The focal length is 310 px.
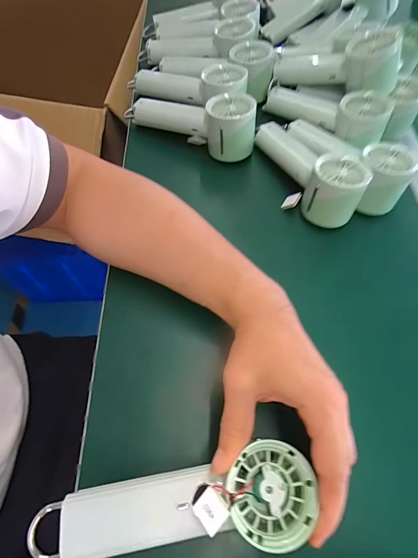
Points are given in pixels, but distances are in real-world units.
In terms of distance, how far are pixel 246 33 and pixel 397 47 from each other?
0.21 meters

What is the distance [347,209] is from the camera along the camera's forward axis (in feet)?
1.16

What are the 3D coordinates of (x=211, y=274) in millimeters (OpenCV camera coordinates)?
(2, -4, 266)

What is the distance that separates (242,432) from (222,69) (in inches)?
17.53

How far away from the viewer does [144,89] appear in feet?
1.54

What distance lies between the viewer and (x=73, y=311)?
1149mm

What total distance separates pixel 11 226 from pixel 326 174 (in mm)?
320

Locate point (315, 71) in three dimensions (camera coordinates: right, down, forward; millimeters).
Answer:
(151, -294, 437)

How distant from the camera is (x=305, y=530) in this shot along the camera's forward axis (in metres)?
0.20

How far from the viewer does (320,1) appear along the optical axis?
490mm

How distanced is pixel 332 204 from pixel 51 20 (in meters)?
0.87

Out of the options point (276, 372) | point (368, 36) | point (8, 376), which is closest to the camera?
point (276, 372)

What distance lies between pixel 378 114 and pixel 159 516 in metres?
0.47

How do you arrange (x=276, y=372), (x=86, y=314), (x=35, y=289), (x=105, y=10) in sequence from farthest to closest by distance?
1. (x=86, y=314)
2. (x=35, y=289)
3. (x=105, y=10)
4. (x=276, y=372)

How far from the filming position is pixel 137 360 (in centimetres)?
30.9

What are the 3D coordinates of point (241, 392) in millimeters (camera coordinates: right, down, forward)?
(23, 81, 218)

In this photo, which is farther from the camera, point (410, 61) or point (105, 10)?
point (105, 10)

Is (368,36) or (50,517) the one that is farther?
(368,36)

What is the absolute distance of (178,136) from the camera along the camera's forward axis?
43.4 cm

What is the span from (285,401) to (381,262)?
258 mm

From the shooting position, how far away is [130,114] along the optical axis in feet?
1.48

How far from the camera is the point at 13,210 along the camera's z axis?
267mm

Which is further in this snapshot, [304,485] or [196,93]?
[196,93]
